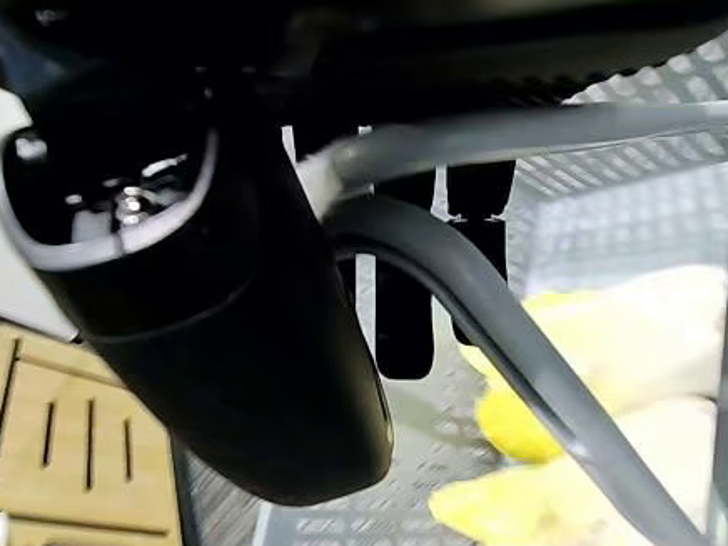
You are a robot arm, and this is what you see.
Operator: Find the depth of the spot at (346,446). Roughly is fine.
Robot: 3 in
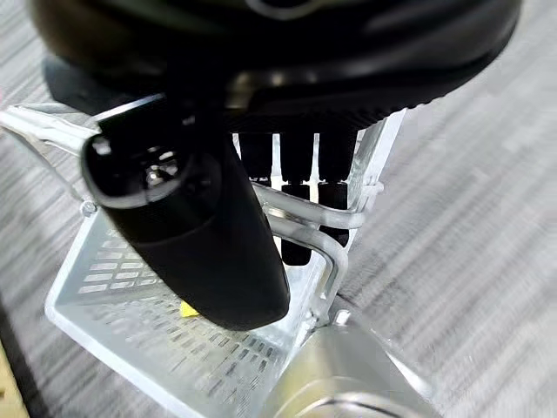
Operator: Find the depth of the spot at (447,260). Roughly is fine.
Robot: 22 in
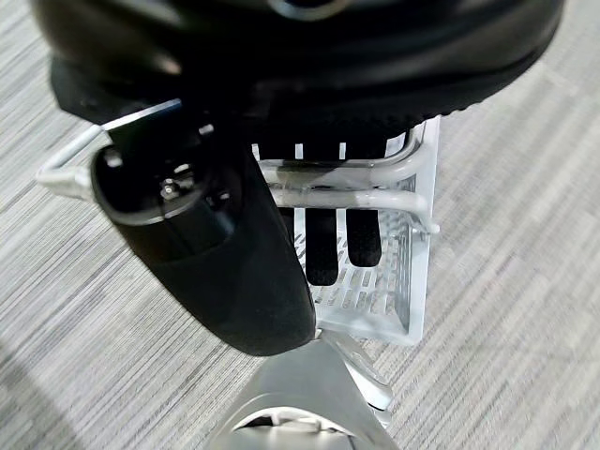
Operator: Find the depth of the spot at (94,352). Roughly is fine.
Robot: 24 in
